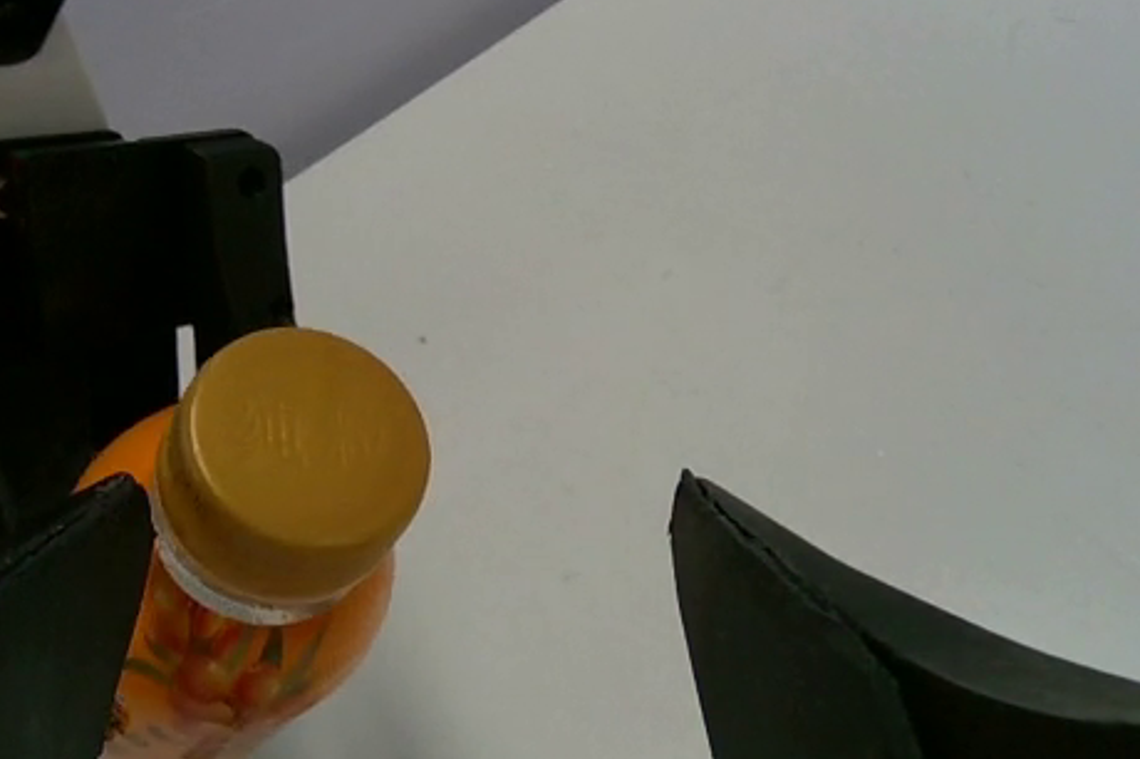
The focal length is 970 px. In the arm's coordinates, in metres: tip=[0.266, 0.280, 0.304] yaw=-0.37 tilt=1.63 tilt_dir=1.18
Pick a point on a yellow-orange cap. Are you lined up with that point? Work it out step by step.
Yellow-orange cap: pixel (293, 457)
Spot straight below the gripper: (410, 499)
Error right in the image: about -0.011 m
Error up in the image: about -0.002 m
Image right, in the arm's axes = (cos(yaw), sin(yaw)) = (cos(-0.37), sin(-0.37)) = (0.932, -0.362)
Image up, in the arm's axes = (-sin(yaw), cos(yaw)) = (0.362, 0.932)
Move = error right * image right + error up * image up = -0.011 * (0.932, -0.362) + (-0.002) * (0.362, 0.932) = (-0.011, 0.002) m
Target = tip + move = (0.266, 0.280) + (-0.011, 0.002) = (0.255, 0.282) m
Distance to move = sqrt((-0.011)^2 + 0.002^2) = 0.011 m
Lined up (within 0.02 m)? 0.011 < 0.02, so yes
